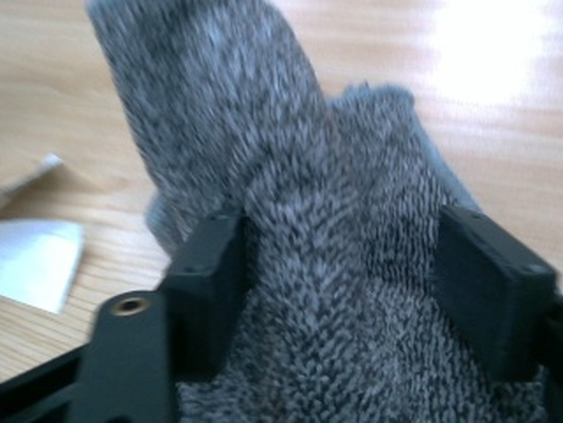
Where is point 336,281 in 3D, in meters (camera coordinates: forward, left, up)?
(0.083, -0.012, -0.015)

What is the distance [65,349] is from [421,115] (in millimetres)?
164

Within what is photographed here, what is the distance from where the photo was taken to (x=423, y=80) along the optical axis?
17.1cm

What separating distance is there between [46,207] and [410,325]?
16.5cm

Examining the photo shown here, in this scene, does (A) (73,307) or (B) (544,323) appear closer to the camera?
(B) (544,323)

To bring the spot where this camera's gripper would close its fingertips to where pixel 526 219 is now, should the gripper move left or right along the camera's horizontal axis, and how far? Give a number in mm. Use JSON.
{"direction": "right", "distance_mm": 70}

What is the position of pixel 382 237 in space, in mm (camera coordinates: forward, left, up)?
(104, -28, -7)

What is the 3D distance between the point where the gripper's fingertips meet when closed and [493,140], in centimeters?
8.5

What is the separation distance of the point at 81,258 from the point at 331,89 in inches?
5.16

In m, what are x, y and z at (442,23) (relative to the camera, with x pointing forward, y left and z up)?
(0.187, -0.082, 0.095)

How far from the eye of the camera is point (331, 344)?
8.0 cm

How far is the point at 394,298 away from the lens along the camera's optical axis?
9.7 cm

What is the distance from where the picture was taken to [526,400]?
3.09 inches

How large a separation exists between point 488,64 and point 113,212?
0.18m

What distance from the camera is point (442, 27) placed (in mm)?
185

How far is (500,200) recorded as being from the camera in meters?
0.14

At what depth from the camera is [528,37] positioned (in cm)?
17.1

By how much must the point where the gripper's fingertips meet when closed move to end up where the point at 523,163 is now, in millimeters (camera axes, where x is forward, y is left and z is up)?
(29, -76, 25)

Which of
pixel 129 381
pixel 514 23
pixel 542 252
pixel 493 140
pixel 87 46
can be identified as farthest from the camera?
pixel 87 46

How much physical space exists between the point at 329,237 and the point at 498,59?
0.14m

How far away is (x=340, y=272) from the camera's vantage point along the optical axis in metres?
0.08

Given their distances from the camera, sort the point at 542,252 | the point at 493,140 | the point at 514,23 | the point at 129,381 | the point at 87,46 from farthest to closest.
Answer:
the point at 87,46
the point at 514,23
the point at 493,140
the point at 542,252
the point at 129,381

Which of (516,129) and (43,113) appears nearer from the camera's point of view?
(516,129)

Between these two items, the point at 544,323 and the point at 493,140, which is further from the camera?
the point at 493,140

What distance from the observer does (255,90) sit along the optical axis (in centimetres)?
8.8

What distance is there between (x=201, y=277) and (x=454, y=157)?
12.0cm

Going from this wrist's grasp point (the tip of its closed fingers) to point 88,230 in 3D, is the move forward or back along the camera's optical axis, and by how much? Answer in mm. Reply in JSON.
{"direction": "forward", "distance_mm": 56}
